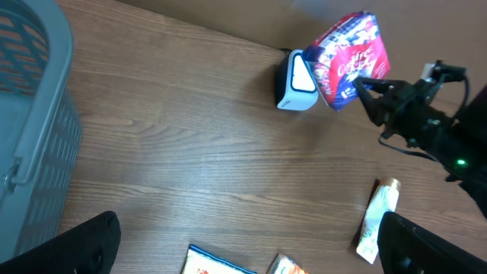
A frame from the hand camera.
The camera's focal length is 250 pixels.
Query: In this picture, the basket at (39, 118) is left of the gripper or right?
Result: left
Query: What's the depth of the small packet at (345, 55) in this frame (m)? A rough figure will do. Digits only.
Result: 0.43
Query: What left-right shift would put the TCP in line with the small packet at (345, 55) (m)? A rough figure will do. Digits only. Positive means right.
Result: +0.17
Query: Quick check: fingertips to the basket, along the approach axis, how far (m)? A rough figure will do. Digits only.
Result: 0.12
